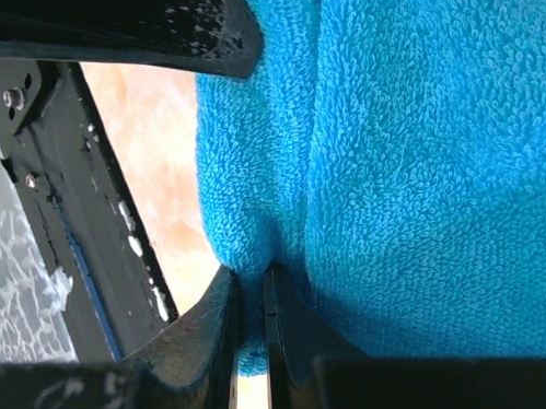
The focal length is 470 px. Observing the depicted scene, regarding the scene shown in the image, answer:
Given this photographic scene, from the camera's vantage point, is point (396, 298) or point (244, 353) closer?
point (244, 353)

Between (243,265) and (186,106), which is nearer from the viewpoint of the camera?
(243,265)

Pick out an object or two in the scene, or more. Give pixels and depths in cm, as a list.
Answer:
- turquoise towel (519,139): 9.7 cm

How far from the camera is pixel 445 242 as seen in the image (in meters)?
0.110

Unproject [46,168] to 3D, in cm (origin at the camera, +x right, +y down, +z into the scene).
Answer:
(-13.5, -2.1, 28.0)

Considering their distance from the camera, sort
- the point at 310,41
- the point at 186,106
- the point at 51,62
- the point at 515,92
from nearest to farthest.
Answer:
the point at 515,92 < the point at 310,41 < the point at 186,106 < the point at 51,62

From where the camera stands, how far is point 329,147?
11.7 cm

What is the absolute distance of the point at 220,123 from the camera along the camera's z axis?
12.6 cm

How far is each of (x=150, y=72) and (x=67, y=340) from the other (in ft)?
0.666

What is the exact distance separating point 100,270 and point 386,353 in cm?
18.9

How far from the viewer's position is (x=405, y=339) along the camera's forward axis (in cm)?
12.1

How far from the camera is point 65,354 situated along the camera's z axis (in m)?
0.318

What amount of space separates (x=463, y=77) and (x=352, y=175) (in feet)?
0.108

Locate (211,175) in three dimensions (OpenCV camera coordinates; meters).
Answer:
(-0.017, -0.008, 0.130)

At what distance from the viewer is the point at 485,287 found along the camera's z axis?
0.108m

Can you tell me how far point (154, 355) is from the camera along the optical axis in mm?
78

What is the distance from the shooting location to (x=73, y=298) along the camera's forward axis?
28.5cm
